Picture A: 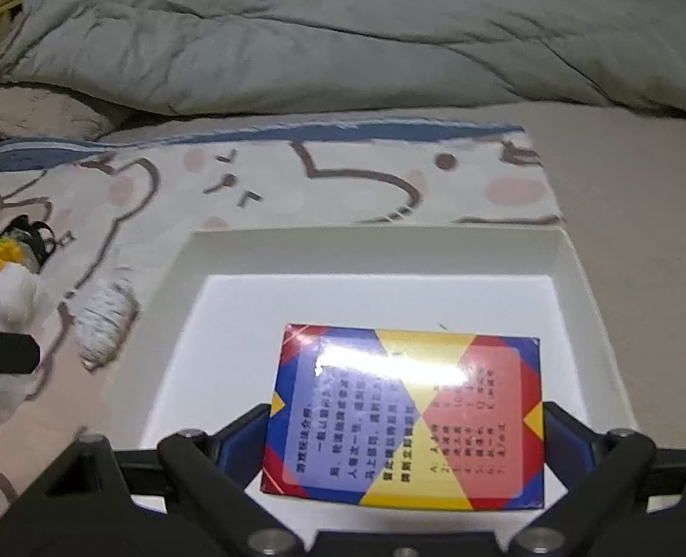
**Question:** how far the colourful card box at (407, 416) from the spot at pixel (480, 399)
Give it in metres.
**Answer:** roughly 0.021 m

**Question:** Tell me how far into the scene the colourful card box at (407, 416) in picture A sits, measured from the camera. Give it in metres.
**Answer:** roughly 0.121 m

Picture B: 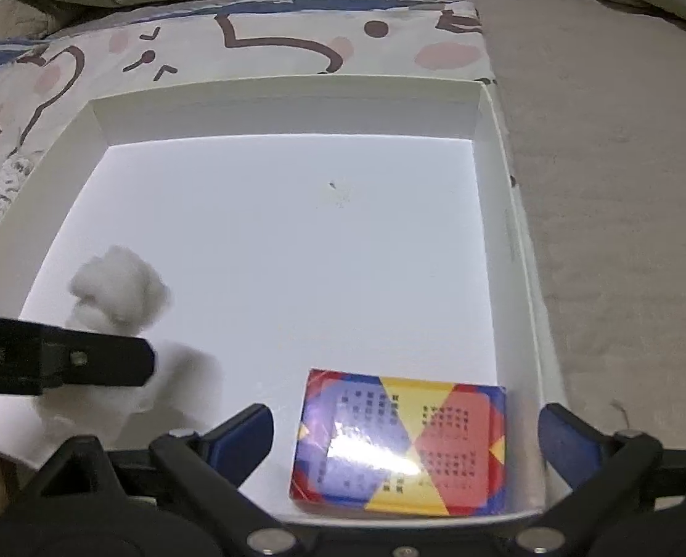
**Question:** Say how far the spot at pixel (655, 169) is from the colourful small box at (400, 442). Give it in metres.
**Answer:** roughly 0.326 m

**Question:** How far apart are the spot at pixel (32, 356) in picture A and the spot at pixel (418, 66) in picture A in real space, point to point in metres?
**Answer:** roughly 0.645 m

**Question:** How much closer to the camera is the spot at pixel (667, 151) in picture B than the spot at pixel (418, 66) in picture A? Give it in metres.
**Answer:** 0.306 m

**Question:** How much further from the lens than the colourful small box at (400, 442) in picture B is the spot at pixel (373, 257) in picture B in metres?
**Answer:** roughly 0.083 m

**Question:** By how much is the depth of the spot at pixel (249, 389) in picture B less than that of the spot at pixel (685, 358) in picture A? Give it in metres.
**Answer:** 0.078 m

